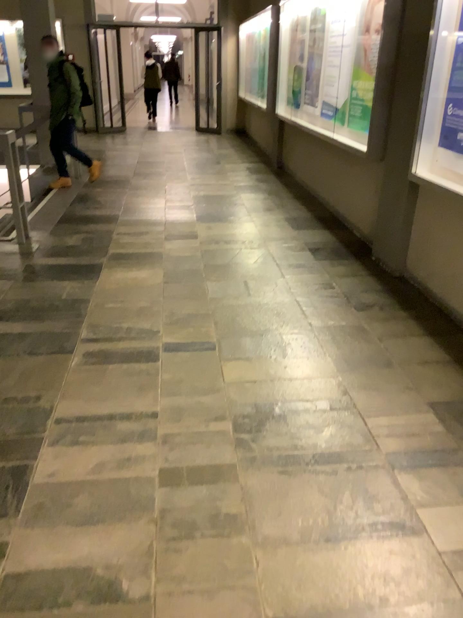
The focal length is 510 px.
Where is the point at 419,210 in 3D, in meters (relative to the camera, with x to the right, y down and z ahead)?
(1.29, -0.63, 3.50)

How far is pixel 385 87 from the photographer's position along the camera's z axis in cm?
372

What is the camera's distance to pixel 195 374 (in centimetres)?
253

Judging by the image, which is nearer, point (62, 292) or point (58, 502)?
point (58, 502)

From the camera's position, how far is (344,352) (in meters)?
2.77

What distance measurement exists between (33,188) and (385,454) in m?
3.95

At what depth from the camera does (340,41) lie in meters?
4.63

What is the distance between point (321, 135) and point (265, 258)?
162cm

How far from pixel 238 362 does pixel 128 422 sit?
699 mm

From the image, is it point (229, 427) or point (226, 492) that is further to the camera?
point (229, 427)

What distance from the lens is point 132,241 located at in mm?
4359

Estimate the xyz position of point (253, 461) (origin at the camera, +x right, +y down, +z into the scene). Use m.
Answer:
(0.09, 0.61, 1.98)

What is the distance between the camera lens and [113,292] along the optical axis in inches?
135

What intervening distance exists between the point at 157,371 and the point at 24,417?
0.64 meters

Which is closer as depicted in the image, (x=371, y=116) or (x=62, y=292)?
(x=62, y=292)

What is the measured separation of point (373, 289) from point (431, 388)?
1.21m

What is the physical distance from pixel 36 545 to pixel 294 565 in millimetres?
806

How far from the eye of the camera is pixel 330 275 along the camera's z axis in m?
3.80

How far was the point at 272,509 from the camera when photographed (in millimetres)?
1760

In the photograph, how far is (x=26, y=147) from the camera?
431 centimetres

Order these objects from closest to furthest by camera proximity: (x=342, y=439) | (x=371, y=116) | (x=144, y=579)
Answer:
(x=144, y=579)
(x=342, y=439)
(x=371, y=116)

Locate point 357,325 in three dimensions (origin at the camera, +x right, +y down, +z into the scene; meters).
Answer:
(0.76, 0.14, 3.06)

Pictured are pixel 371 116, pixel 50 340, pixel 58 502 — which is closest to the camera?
pixel 58 502
